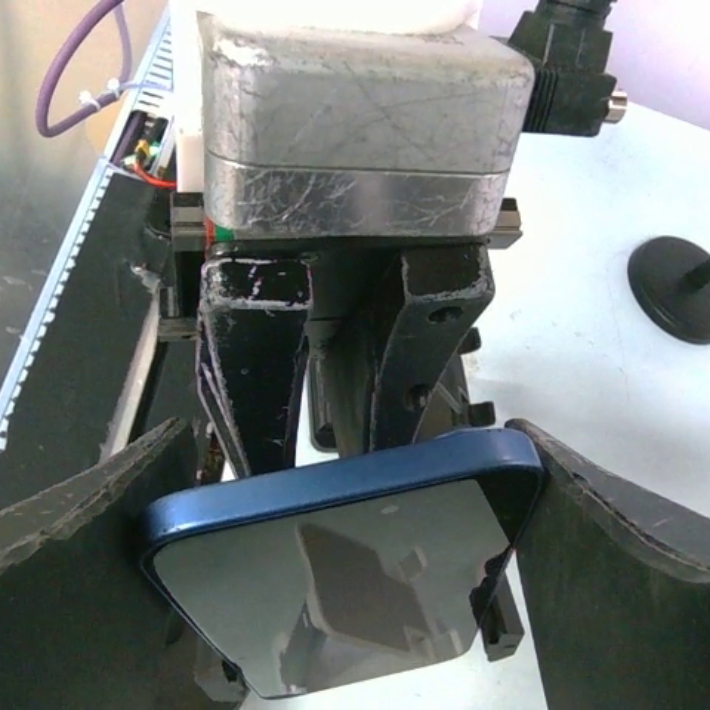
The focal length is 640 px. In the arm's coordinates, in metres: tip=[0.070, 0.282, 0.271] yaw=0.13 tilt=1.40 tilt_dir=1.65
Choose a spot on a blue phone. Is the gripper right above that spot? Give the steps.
Blue phone: pixel (323, 562)
Spot straight below the gripper: (224, 599)
Offset right in the image ≈ -0.007 m, after correcting for the viewing angle (in raw pixels, the point is right of the landing spot)
Offset up in the image ≈ -0.032 m, after correcting for the viewing angle (in raw pixels, the point is above the landing spot)
Image right, in the arm's axes = (cos(yaw), sin(yaw)) = (cos(0.13), sin(0.13)) = (0.992, 0.130)
Image up, in the arm's axes = (-sin(yaw), cos(yaw)) = (-0.130, 0.992)
Move = offset right × image right + offset up × image up = -0.007 × (0.992, 0.130) + (-0.032) × (-0.130, 0.992) = (-0.003, -0.033) m
Goal = tip + move = (0.070, 0.282) + (-0.003, -0.033) = (0.067, 0.249) m
Distance to move = √((-0.003)² + (-0.033)²) = 0.033 m
Lined up (within 0.02 m)? 0.033 ≥ 0.02, so no
